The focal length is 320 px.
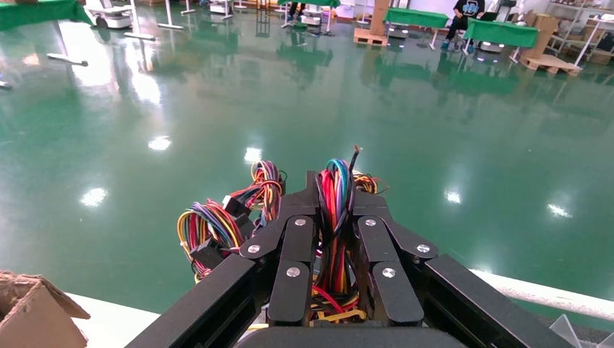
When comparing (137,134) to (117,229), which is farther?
(137,134)

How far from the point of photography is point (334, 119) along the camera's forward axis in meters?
2.86

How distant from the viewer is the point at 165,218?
5.569 feet

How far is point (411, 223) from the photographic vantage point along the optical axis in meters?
1.92

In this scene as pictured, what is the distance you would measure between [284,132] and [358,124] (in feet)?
2.25

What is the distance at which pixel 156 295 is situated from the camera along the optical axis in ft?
4.38

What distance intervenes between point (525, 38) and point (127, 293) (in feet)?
21.35

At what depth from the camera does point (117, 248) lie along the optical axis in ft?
4.96

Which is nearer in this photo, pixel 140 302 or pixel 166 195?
pixel 140 302

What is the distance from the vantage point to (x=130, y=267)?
1.44 metres

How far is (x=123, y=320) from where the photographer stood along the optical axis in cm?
60.9

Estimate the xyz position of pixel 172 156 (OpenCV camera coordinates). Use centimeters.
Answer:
(-93.3, -14.0, 215.7)

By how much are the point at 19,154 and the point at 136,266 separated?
4.466ft

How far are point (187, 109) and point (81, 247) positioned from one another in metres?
1.51

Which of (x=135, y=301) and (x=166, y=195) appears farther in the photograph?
(x=166, y=195)

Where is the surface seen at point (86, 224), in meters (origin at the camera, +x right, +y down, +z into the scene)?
(-1.150, 0.242, 1.618)

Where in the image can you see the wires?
[333,217]

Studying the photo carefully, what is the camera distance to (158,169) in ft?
6.68
